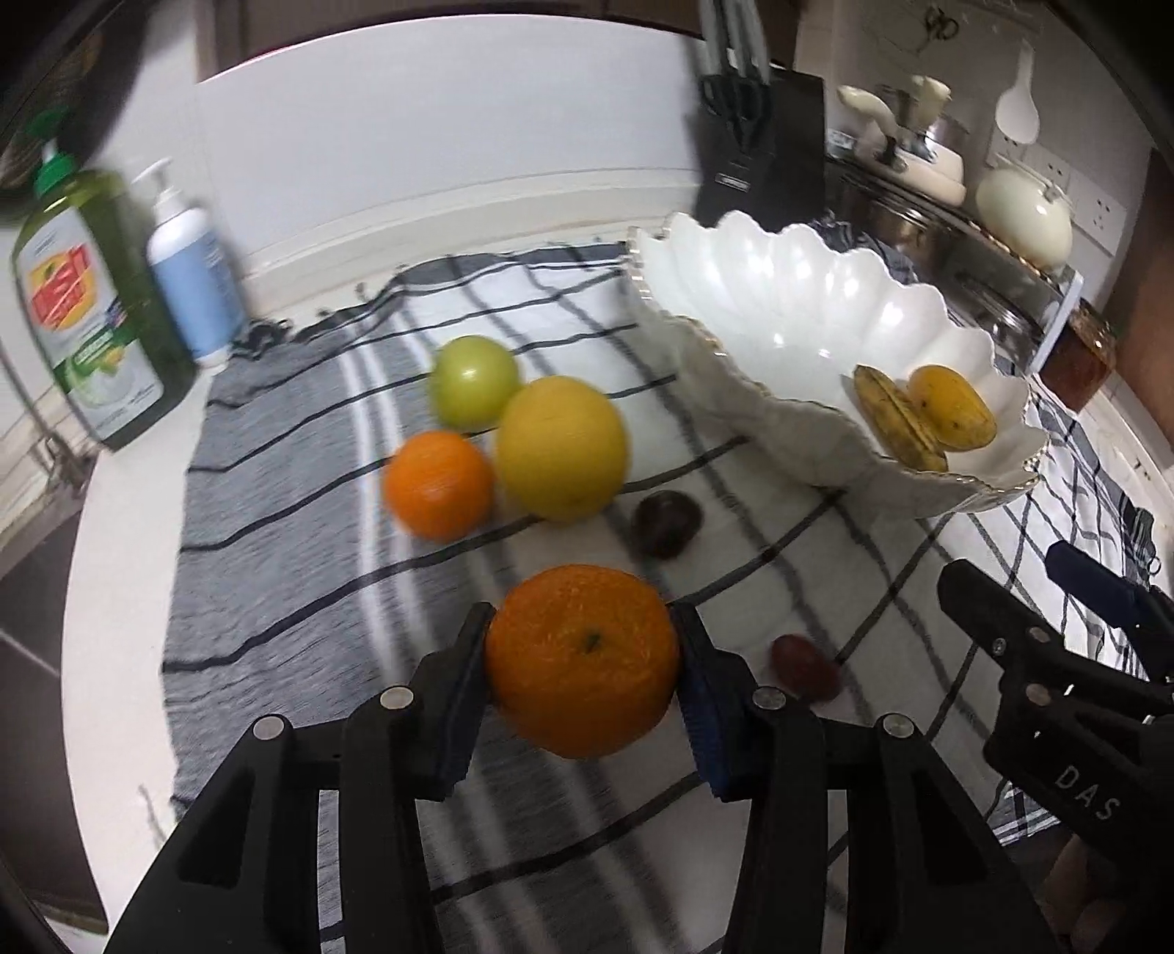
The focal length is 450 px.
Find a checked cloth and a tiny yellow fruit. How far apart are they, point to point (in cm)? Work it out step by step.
Checked cloth: at (303, 604), depth ≈ 16.2 cm
Tiny yellow fruit: at (560, 452), depth ≈ 16.2 cm
Offset in the image plane ≈ 12.6 cm
Depth offset = 16.2 - 16.2 = 0.0 cm
Total distance = √(offset in the image plane² + depth offset²) = √(12.6² + 0.0²) = 12.6 cm
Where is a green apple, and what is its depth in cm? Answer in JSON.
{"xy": [475, 379], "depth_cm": 19.5}
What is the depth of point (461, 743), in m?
0.073
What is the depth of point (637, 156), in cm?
40.4
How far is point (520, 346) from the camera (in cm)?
27.3
